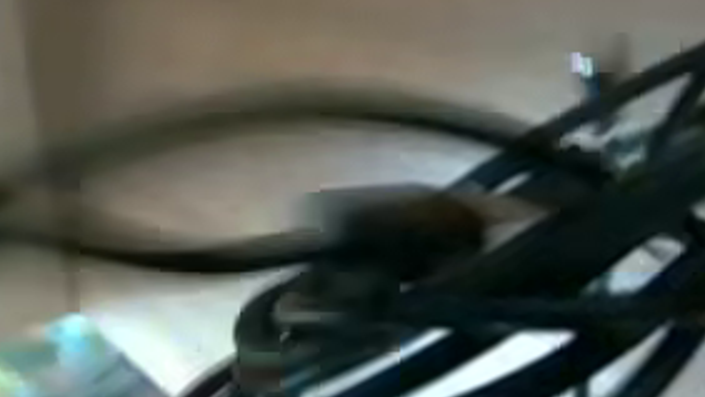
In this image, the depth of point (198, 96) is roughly 527 millimeters.
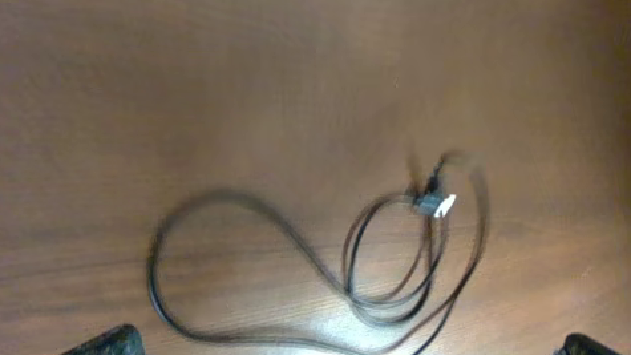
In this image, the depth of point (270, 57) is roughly 287 millimeters.
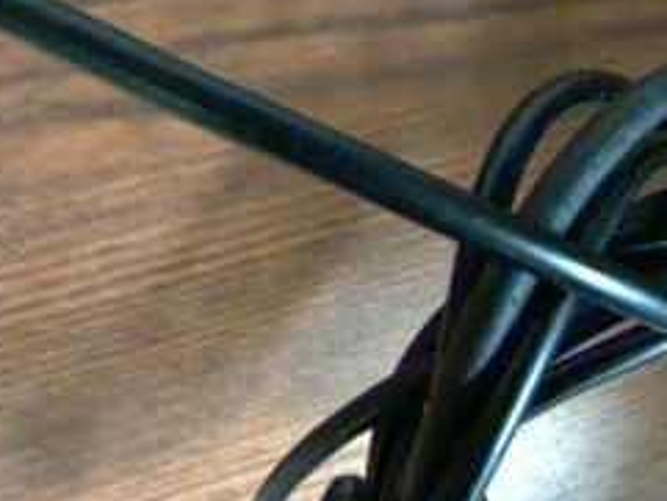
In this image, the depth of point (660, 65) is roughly 184 millimeters.
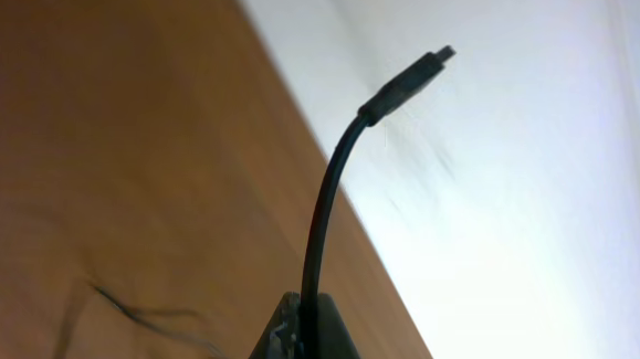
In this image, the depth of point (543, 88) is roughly 452 millimeters.
